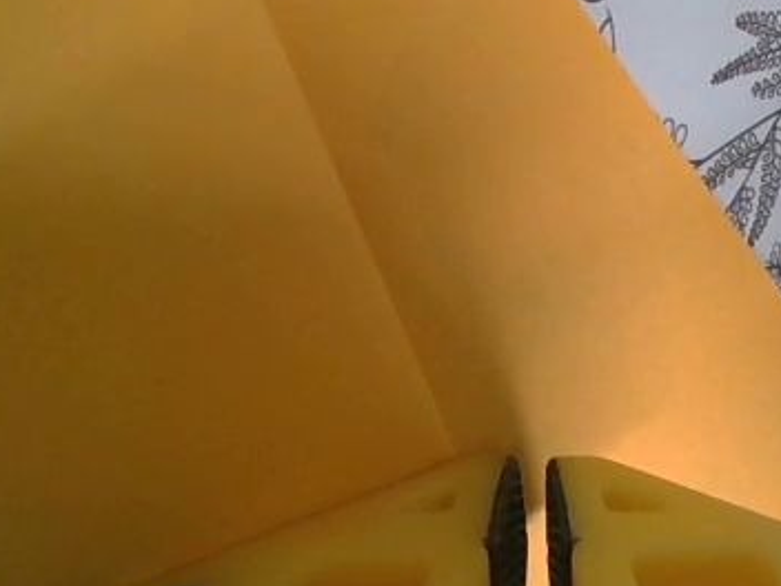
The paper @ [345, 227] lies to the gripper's left.
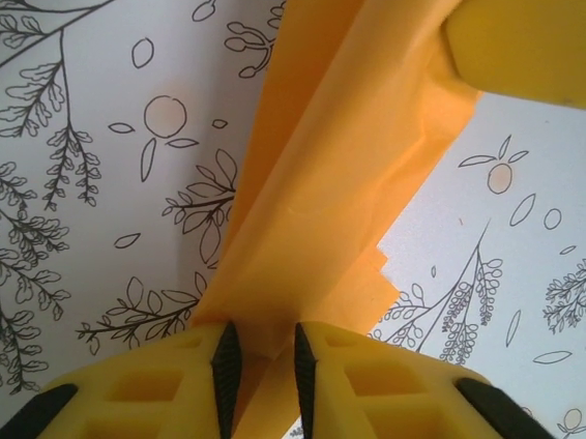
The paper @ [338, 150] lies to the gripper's right.
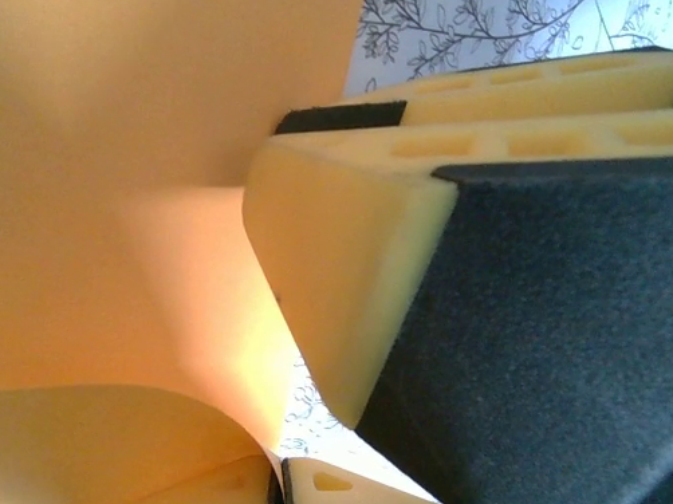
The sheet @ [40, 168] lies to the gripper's left.
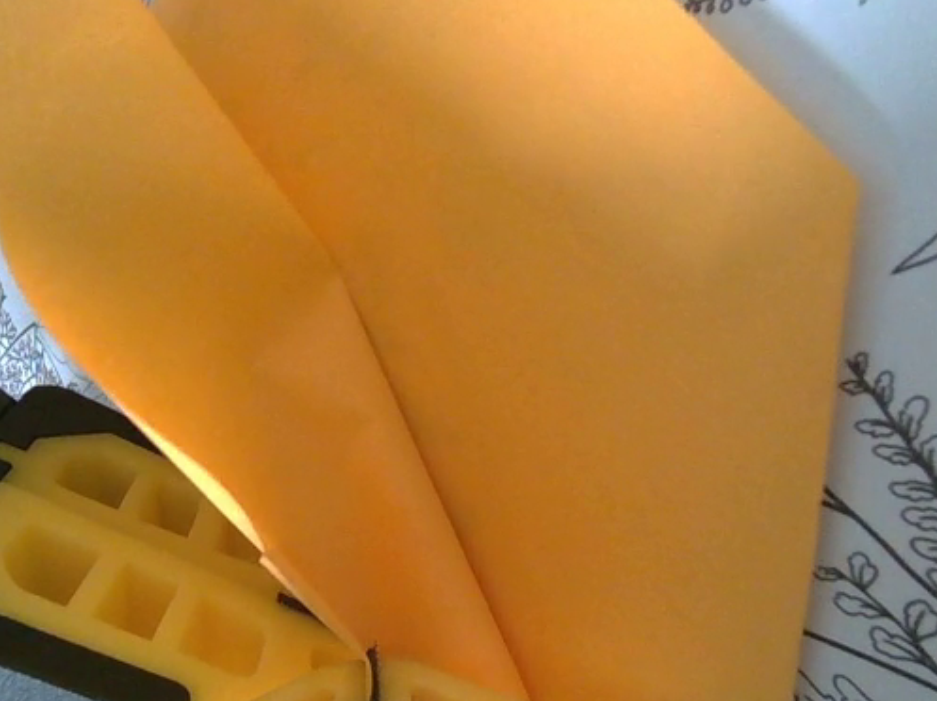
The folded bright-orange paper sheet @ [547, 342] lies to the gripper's right.
